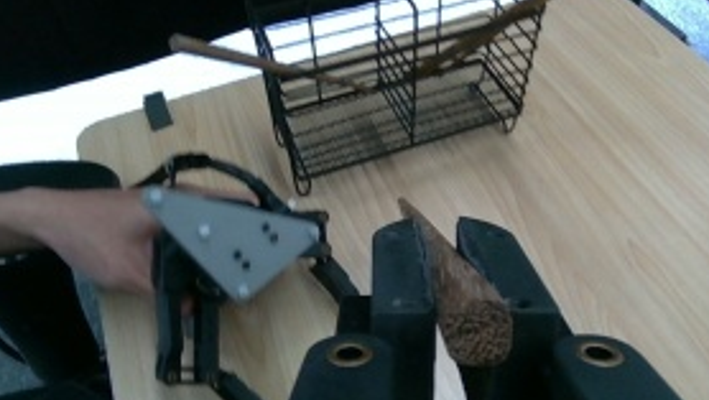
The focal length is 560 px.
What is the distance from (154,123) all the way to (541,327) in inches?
20.30

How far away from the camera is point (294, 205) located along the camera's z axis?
0.461 metres

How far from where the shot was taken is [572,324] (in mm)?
374

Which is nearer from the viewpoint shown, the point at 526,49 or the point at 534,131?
the point at 534,131

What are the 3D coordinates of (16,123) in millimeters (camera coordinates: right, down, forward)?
(-892, -200, 1535)

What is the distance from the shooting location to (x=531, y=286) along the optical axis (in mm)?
80

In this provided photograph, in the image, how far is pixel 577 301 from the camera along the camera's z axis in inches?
15.19

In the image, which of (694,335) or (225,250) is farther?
(694,335)

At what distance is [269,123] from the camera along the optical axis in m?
0.527

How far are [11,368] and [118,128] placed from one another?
0.847m

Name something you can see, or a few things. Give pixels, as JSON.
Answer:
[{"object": "basket", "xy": [399, 70]}]

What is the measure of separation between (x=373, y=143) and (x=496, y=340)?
430mm

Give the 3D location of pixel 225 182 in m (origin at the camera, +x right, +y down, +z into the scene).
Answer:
(-0.109, -0.015, 0.483)

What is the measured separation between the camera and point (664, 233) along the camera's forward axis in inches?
16.43

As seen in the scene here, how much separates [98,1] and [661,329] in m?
1.213

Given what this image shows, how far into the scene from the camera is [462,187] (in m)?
0.462

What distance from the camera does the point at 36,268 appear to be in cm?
48.6

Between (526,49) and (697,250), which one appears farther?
(526,49)
